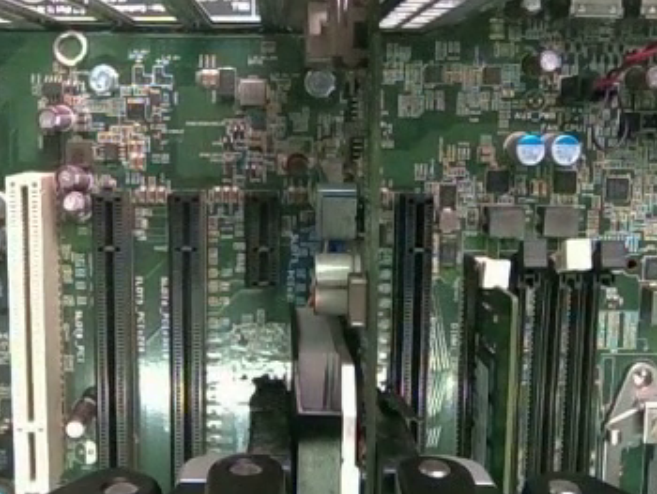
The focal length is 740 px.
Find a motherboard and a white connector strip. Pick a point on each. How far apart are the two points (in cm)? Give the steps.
Motherboard: at (627, 280), depth ~ 20.6 cm
White connector strip: at (36, 365), depth ~ 19.6 cm
Difference in the image plane ~ 16.3 cm
Depth difference = 20.6 - 19.6 = 1.0 cm
Distance = sqrt(difference in the image plane**2 + depth difference**2) = sqrt(16.3**2 + 1.0**2) = 16.3 cm
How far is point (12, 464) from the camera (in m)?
0.205
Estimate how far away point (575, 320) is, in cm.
20.4
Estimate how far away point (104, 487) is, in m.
0.100
